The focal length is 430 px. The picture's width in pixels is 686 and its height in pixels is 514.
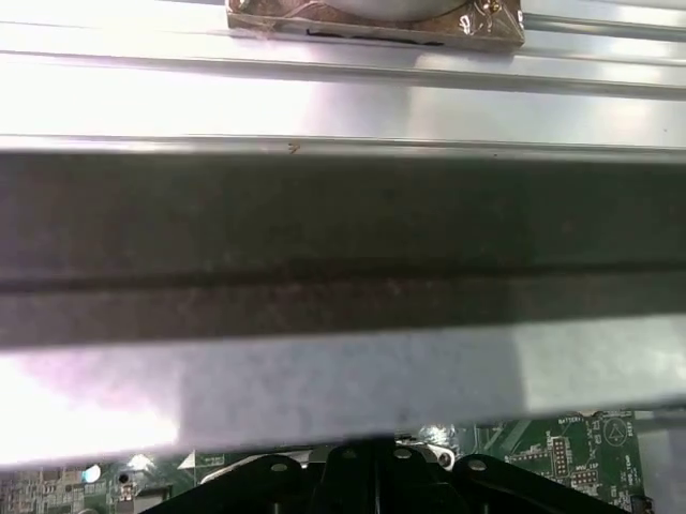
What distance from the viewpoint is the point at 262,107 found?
0.705 feet

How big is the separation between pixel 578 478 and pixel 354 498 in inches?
6.02

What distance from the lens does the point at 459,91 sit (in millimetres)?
234

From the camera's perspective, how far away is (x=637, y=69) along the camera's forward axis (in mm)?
254

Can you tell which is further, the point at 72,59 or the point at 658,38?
the point at 658,38

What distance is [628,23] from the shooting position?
257 millimetres

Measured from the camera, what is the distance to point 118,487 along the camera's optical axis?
0.158 m

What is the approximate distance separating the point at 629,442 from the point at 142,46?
30.0cm

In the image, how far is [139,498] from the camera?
0.518ft

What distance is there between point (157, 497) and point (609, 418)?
0.652ft

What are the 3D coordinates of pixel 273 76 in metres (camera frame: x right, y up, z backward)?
(-0.035, 0.096, -0.217)

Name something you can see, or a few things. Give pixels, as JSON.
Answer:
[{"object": "case wall", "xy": [343, 246]}]

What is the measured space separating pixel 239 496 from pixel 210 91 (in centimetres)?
18.6

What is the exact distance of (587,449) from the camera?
193mm

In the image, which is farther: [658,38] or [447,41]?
[658,38]

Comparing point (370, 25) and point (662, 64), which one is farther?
point (662, 64)

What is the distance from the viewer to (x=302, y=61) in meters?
0.220

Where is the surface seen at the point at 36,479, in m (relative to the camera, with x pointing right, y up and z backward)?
(-0.112, -0.079, -0.154)
